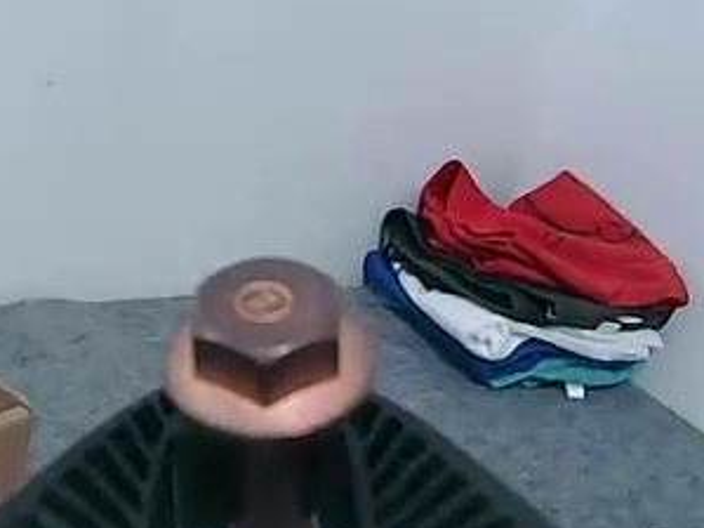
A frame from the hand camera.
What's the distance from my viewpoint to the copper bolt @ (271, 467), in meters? About 0.119 m.
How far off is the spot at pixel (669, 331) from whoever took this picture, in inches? About 30.4 in.
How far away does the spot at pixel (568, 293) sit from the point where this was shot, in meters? About 0.725 m.
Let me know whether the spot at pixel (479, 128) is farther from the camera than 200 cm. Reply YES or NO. NO.
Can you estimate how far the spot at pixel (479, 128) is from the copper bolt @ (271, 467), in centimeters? About 70.4 cm.
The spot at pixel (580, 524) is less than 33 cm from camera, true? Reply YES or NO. NO.
